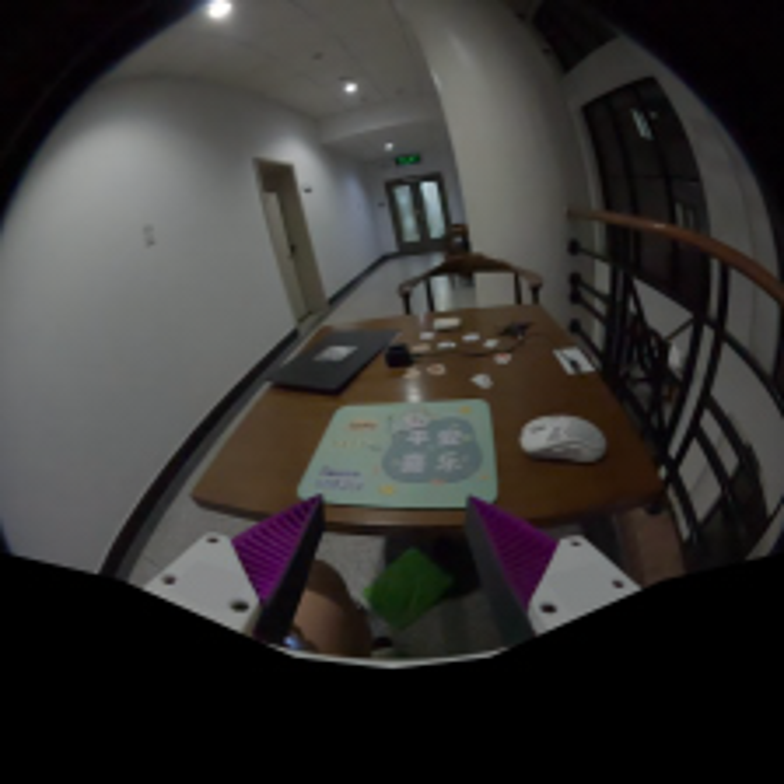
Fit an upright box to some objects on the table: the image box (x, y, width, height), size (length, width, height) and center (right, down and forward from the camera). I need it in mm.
- white computer mouse: [522, 416, 84, 46], [121, 50, 37], [226, 66, 351] mm

